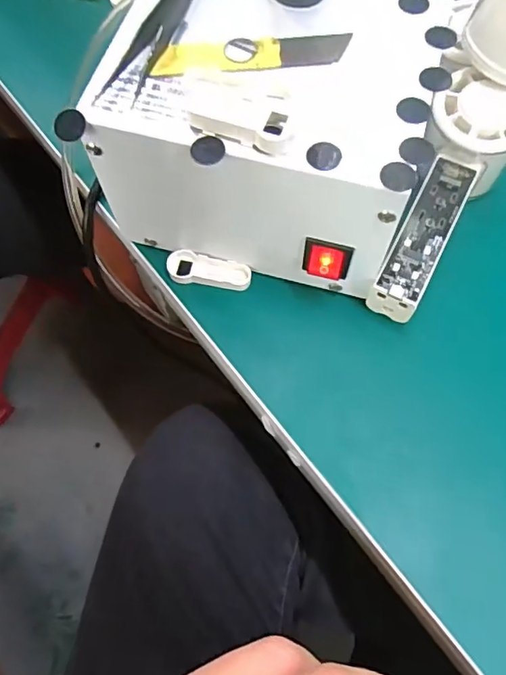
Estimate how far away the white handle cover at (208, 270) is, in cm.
32.3
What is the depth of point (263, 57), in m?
0.247
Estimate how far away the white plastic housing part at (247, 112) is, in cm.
23.7
